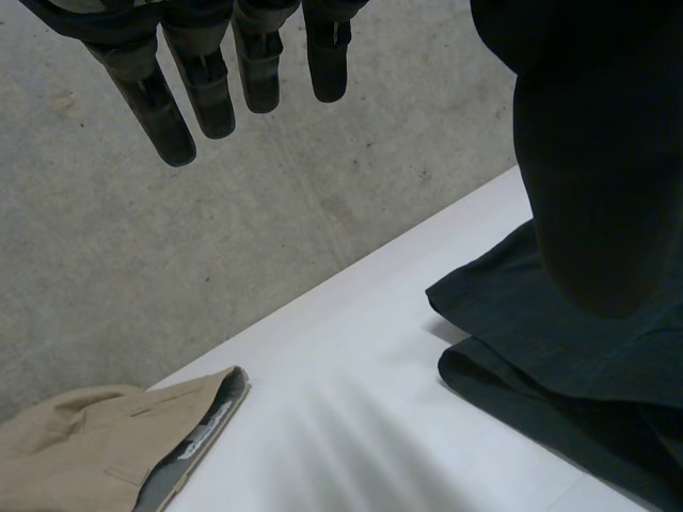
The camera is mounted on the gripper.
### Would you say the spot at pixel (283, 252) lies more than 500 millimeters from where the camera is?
Yes.

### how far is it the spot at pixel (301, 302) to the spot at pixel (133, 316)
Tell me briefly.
Estimated: 250 millimeters.

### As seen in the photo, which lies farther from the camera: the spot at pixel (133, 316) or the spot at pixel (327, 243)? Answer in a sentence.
My answer is the spot at pixel (327, 243).

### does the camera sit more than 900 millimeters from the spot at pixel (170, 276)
No.

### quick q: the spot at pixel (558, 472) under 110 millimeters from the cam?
No.

